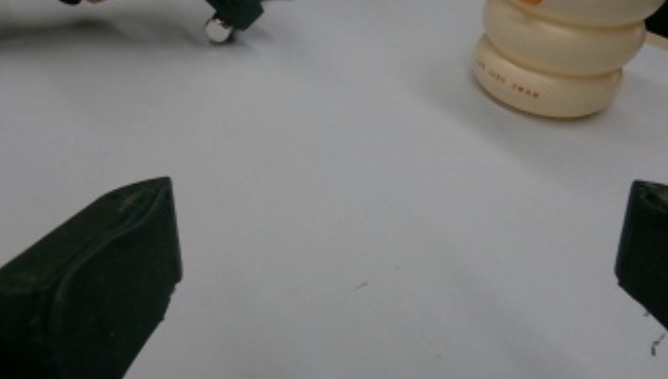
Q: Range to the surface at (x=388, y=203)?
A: 232 mm
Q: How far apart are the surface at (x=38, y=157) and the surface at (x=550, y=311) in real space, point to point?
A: 265 mm
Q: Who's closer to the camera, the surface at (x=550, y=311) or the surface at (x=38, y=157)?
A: The surface at (x=550, y=311)
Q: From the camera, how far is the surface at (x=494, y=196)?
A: 238 mm
